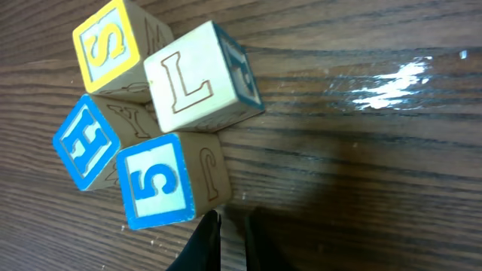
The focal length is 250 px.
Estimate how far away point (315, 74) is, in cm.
9.6
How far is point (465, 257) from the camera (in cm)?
7.7
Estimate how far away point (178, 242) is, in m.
0.118
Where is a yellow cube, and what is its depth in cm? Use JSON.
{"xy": [123, 34], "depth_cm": 9.3}
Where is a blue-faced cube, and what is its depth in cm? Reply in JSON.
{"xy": [173, 172], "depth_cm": 8.3}
